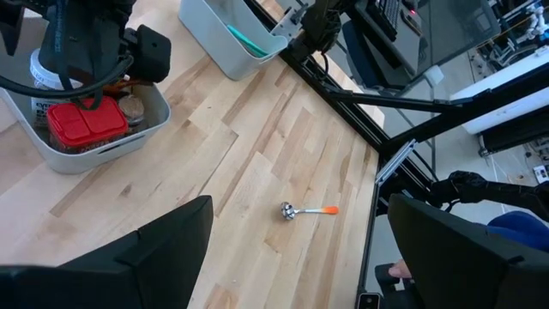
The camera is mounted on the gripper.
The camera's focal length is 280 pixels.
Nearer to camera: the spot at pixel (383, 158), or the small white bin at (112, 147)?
The small white bin at (112, 147), I think.
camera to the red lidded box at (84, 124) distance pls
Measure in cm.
Roughly 28.6 cm.
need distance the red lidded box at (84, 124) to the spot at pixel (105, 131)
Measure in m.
Roughly 0.019 m in a straight line.
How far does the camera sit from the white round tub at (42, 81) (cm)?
Depth: 26.3 cm.
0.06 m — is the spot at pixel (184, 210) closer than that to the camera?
No.
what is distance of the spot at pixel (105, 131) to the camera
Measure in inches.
Around 11.6 in.
